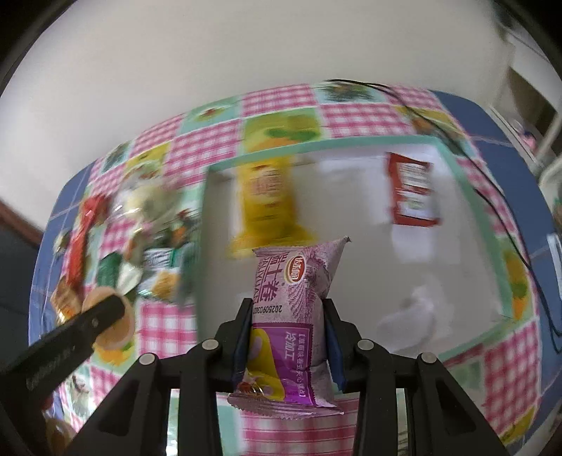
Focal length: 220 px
> From the camera, how far is the spot at pixel (247, 325)? No need to be exact. Answer in a sentence.
From the viewpoint of this photo, the spot at pixel (247, 325) is 4 inches away.
> Depth-wise, which is further back, the spot at pixel (150, 287) or the spot at pixel (266, 80)? Answer in a sentence.
Of the spot at pixel (150, 287) and the spot at pixel (266, 80), the more remote from the camera is the spot at pixel (266, 80).
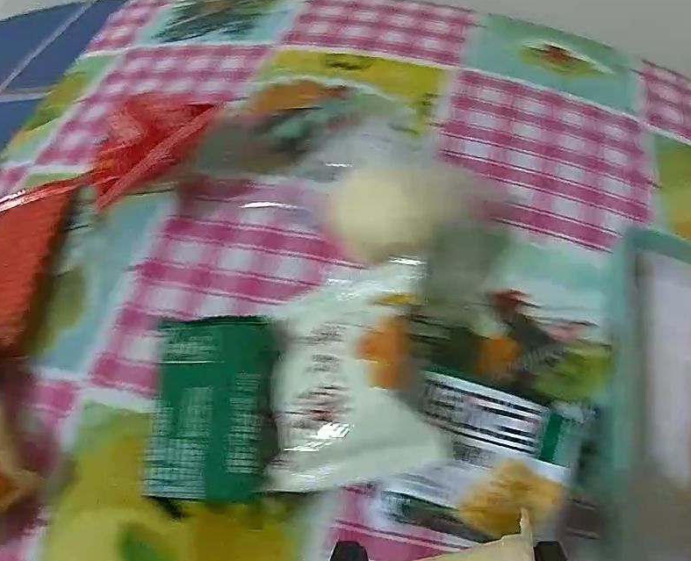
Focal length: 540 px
> From the camera, how far is the spot at pixel (324, 517)? No need to be exact. Answer in a sentence.
From the viewpoint of this photo, the spot at pixel (324, 517) is 7 inches away.
> Depth-wise, which is further back, the spot at pixel (232, 248) or the spot at pixel (399, 479)? Answer in a sentence.
Of the spot at pixel (232, 248) and the spot at pixel (399, 479), the more remote from the camera is the spot at pixel (232, 248).
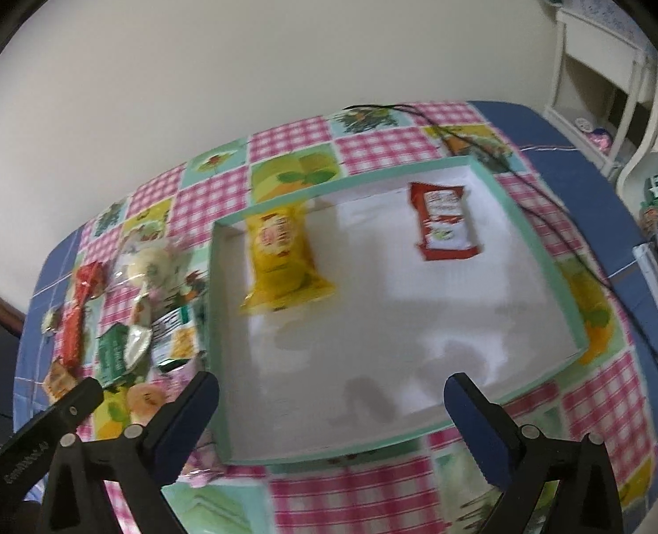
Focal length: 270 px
> From the camera, how far is the spot at pixel (210, 226)? No need to be exact. Answer in a sentence.
From the viewpoint of this photo, the spot at pixel (210, 226) is 12 inches away.
> Depth-wise, which is further back, the spot at pixel (388, 443) or the spot at pixel (298, 65)? Answer in a sentence.
Of the spot at pixel (388, 443) and the spot at pixel (298, 65), the more remote from the camera is the spot at pixel (298, 65).
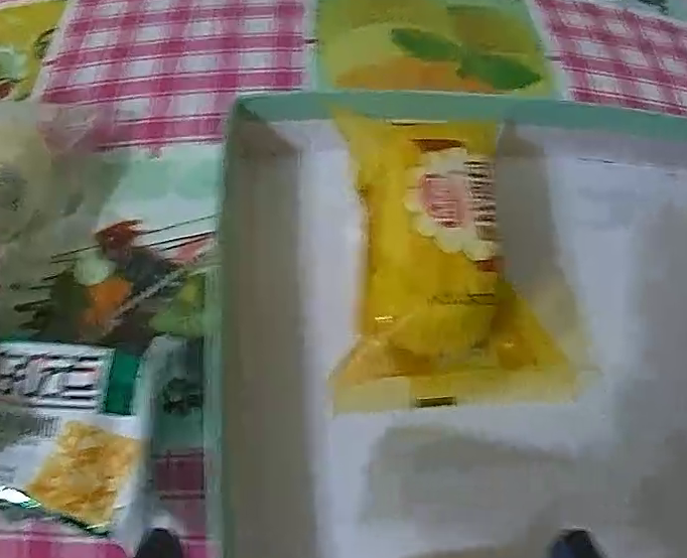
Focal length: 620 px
> From the camera, how far is the spot at pixel (666, 43)? No need to be exact. Answer in a sentence.
From the viewpoint of this photo, the spot at pixel (666, 43) is 12 inches away.
> Depth-wise, which is further back, the spot at pixel (546, 54) or the spot at pixel (331, 341)? Answer in a sentence.
Of the spot at pixel (546, 54) and the spot at pixel (331, 341), the more remote from the camera is the spot at pixel (546, 54).
